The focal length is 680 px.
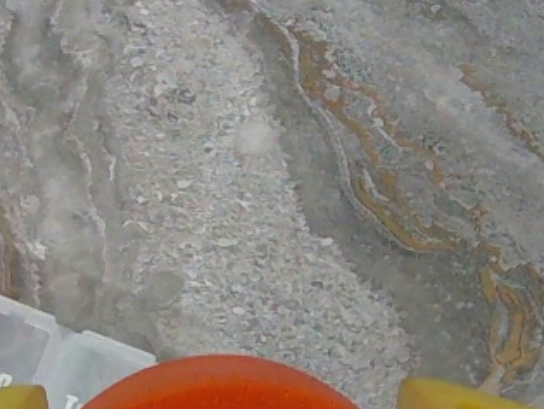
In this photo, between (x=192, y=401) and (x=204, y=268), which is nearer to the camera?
(x=192, y=401)

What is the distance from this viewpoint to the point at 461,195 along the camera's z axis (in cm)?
20.8

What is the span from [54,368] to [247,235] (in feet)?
0.22

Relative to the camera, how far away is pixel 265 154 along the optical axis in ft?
0.69

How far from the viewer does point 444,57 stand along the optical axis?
220mm

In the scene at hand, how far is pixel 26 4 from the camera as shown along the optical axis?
225mm

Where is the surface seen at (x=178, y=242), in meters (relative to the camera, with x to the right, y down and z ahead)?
(-0.028, 0.011, 0.204)

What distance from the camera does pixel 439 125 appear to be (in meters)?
0.21

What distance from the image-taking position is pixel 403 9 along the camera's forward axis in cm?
22.5

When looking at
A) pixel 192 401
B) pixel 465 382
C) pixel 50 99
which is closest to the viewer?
pixel 192 401

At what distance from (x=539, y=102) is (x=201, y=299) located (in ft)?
0.40

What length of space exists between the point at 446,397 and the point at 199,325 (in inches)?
4.66

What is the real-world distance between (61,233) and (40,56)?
6.3 cm

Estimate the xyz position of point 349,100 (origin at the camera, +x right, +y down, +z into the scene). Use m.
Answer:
(0.024, -0.033, 0.216)

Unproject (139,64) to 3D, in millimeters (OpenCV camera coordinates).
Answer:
(-44, -47, 219)

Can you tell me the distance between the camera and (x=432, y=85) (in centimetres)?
21.8

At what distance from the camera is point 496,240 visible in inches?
8.06

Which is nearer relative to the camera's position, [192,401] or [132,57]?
[192,401]

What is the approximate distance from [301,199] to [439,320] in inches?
2.07

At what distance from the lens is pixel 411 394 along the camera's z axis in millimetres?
89

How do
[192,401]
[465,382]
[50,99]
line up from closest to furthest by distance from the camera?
[192,401]
[465,382]
[50,99]

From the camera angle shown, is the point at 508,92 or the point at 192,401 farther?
the point at 508,92

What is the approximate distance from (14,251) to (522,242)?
152 millimetres
